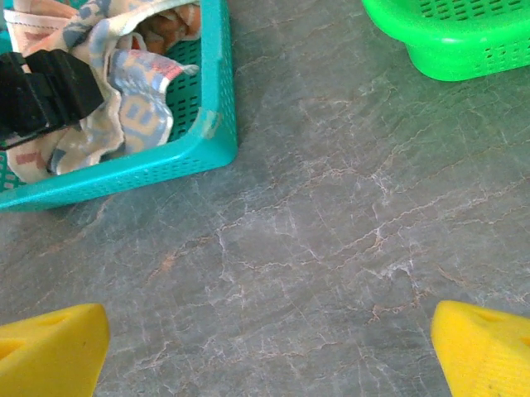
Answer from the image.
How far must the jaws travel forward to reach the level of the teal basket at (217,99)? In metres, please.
0.143 m along the approach axis.
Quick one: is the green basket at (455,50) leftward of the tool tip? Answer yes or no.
No.
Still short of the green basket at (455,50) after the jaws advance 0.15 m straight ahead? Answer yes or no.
No.
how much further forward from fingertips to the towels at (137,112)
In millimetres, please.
Approximately 256 mm.
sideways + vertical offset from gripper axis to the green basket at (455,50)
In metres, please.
Move 0.099 m right and 0.068 m up.
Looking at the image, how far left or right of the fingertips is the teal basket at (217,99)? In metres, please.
Should be 0.033 m left.
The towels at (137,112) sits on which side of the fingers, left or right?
The answer is left.
